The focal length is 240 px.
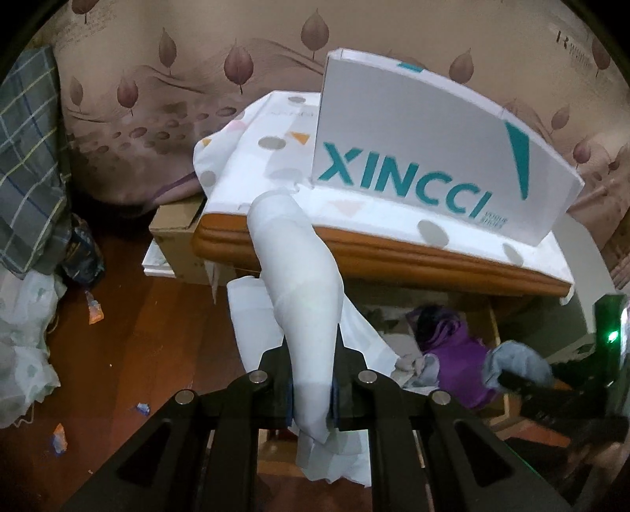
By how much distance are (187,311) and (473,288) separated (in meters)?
0.676

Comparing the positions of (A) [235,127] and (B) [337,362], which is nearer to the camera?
(B) [337,362]

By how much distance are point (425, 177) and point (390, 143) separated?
0.044 metres

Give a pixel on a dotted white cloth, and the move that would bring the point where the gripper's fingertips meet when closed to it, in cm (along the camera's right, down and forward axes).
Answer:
(276, 158), offset (-3.8, -14.5, 9.5)

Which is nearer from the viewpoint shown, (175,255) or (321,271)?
(321,271)

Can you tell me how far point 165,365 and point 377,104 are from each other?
0.692 meters

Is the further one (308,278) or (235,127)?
(235,127)

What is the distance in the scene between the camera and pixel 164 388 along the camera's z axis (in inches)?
19.11

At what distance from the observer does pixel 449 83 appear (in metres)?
0.245

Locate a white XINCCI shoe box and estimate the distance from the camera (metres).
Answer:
(433,158), 0.164 metres

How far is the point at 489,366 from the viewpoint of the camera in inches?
7.59

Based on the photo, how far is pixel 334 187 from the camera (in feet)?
0.675

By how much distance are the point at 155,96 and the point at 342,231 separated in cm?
53.8

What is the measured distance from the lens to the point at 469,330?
380 millimetres

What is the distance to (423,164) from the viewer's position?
17.1 centimetres

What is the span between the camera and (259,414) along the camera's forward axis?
65mm

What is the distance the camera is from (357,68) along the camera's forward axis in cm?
12.0

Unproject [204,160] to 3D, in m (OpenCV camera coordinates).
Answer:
(-0.209, -0.204, 0.399)

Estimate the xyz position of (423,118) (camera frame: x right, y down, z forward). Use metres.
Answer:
(0.079, -0.108, 0.139)

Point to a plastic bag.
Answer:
(24,347)
